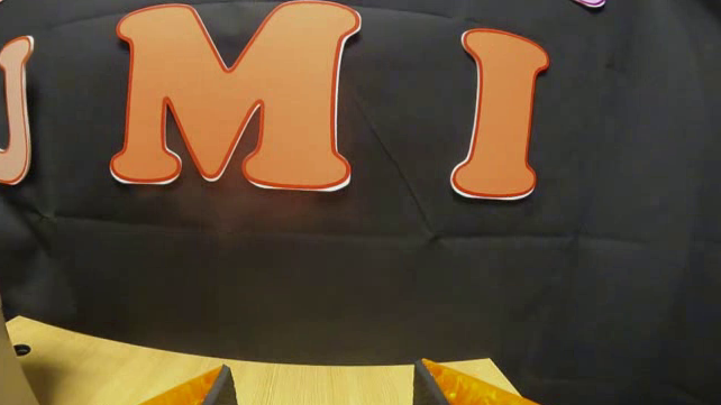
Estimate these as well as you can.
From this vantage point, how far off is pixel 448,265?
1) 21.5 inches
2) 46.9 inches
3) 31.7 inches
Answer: 1)
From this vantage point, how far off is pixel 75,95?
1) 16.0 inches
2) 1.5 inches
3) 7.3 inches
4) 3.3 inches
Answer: 1)
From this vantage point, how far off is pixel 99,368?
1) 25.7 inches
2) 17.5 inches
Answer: 2)
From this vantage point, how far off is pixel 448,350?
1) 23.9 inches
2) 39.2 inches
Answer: 1)
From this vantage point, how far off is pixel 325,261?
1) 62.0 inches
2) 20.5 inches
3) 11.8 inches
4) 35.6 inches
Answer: 2)
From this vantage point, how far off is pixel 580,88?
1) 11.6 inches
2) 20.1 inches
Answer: 2)
